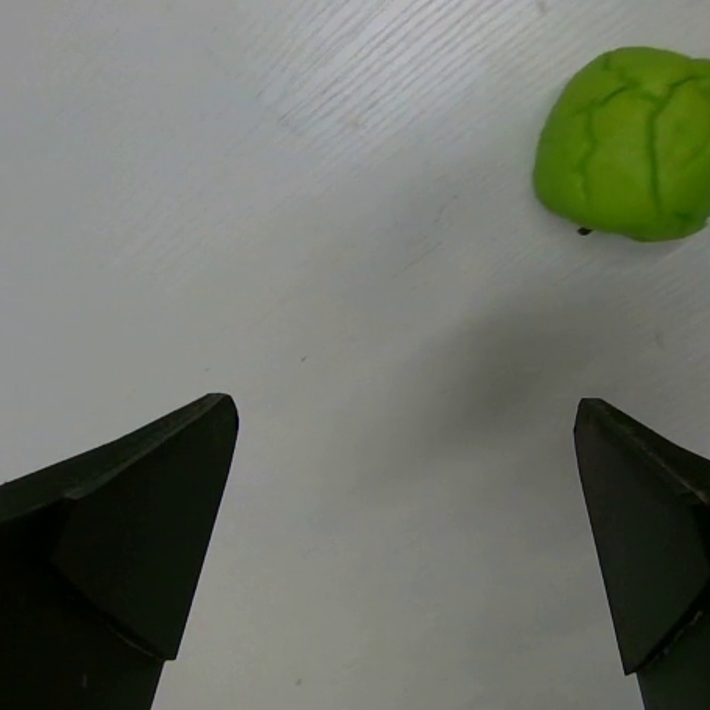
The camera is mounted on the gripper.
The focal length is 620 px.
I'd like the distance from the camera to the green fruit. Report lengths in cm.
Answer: About 19.7cm
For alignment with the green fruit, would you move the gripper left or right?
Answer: Right
